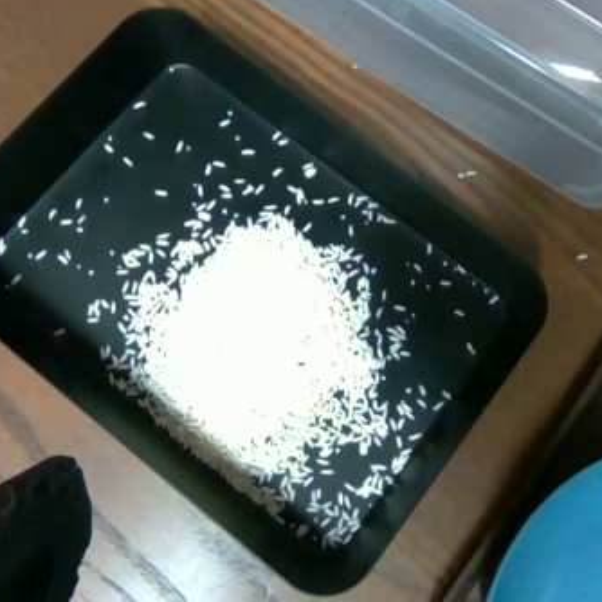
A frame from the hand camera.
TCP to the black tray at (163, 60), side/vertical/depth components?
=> left 11.6 cm, up 3.7 cm and forward 29.1 cm
